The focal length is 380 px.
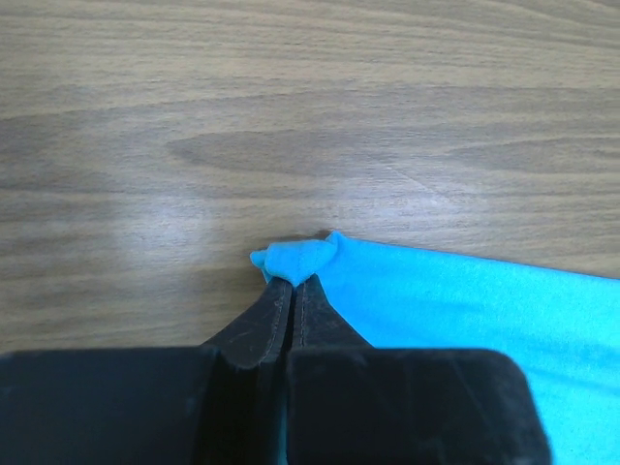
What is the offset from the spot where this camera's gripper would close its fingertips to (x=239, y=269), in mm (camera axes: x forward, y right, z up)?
(1, -23, 4)

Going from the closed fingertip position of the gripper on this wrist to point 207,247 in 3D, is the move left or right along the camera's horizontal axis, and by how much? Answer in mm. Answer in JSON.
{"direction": "left", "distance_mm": 35}

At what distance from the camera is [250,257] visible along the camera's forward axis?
0.495ft

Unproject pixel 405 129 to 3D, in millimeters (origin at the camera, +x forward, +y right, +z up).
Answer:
(157, 38, 45)

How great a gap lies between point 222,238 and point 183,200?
0.02 meters

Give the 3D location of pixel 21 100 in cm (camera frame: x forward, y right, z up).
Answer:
(13.1, -10.2, 4.8)

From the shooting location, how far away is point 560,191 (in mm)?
173

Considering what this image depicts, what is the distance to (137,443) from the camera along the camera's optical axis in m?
0.03

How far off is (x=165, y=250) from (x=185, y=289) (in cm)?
1.7

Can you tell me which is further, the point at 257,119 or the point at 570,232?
the point at 570,232

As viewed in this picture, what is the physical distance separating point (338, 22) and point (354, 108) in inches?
1.31

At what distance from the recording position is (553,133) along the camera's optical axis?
16.9cm

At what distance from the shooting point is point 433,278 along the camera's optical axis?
161 millimetres

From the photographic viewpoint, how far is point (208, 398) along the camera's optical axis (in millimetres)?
37

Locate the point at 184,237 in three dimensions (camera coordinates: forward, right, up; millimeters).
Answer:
(146, -49, 0)

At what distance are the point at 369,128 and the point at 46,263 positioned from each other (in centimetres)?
13.4

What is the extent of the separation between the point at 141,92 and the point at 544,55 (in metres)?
0.17

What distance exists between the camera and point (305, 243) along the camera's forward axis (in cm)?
14.9

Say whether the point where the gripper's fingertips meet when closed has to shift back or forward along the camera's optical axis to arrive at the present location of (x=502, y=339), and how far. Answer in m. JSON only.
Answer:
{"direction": "forward", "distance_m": 0.021}

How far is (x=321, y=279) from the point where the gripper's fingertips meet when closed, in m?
0.01

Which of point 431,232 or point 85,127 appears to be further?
point 431,232

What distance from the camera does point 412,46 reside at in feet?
0.51

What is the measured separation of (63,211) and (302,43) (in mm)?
110

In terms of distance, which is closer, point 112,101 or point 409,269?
point 112,101

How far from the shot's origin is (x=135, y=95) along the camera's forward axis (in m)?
0.14
